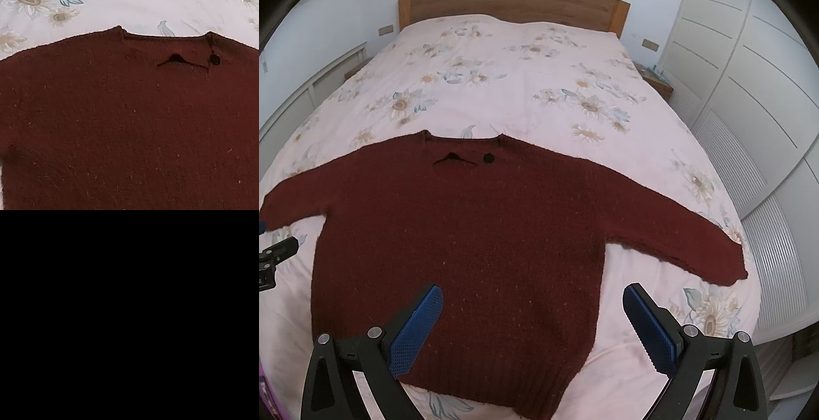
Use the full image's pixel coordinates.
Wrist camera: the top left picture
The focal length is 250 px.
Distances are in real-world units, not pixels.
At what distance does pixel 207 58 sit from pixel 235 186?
208 mm

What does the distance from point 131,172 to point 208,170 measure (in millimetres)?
94

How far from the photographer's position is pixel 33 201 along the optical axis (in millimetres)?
226

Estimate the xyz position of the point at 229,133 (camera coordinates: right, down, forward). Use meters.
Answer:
(0.135, 0.033, 0.311)

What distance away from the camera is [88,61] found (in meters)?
0.35

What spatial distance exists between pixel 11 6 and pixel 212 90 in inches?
16.37

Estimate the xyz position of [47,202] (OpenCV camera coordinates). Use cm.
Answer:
(-8.1, 9.9, 22.7)

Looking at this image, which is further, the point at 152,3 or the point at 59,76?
the point at 152,3

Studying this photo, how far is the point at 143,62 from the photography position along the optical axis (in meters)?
0.36

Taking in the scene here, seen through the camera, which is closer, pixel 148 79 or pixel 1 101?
pixel 1 101

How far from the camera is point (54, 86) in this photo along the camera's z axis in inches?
12.47

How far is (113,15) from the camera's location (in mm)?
440

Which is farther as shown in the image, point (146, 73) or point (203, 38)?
point (203, 38)

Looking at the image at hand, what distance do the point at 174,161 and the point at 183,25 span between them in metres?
0.28

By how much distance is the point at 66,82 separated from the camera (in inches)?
12.70

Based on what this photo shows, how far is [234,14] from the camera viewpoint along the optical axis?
51.4 centimetres

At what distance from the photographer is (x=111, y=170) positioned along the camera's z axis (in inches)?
10.23
